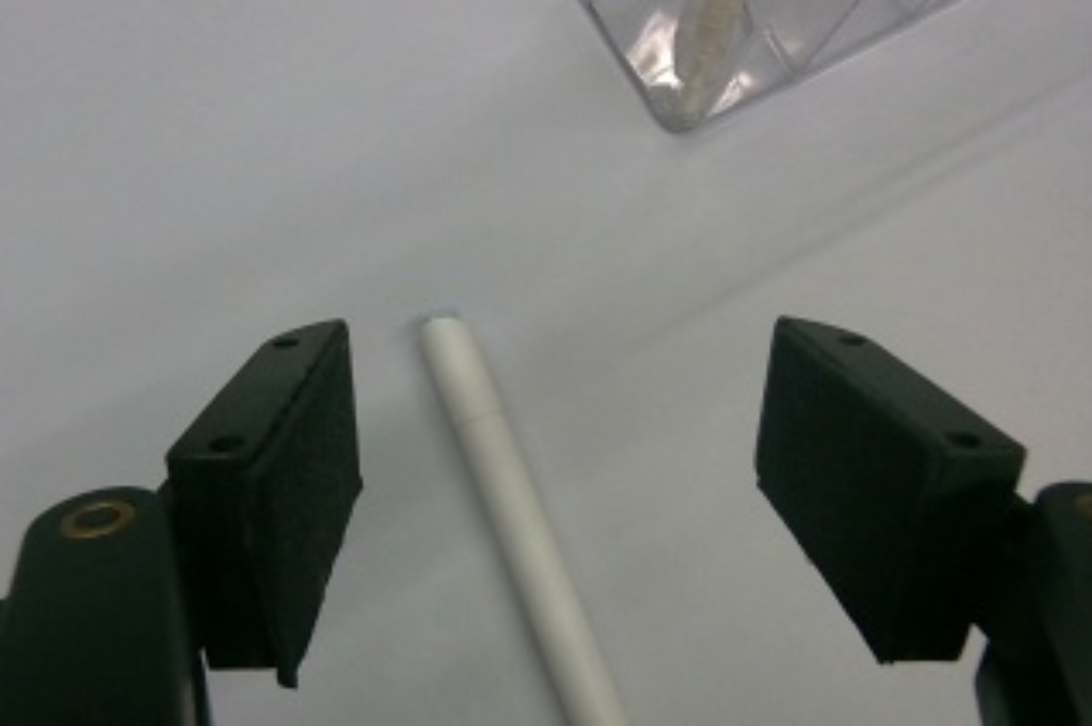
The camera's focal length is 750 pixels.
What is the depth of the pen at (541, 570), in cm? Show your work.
Real size ≈ 1.4 cm
Edge pixels: (510, 583), (564, 561)
Size in pixels = √((564 - 510)² + (583 - 561)²) = 58 px
Depth = focal length × real size / size in pixels = 750 × 1.4 / 58 = 18.1 cm
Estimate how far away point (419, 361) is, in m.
0.191
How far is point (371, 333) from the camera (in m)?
0.190
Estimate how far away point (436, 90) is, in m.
0.204
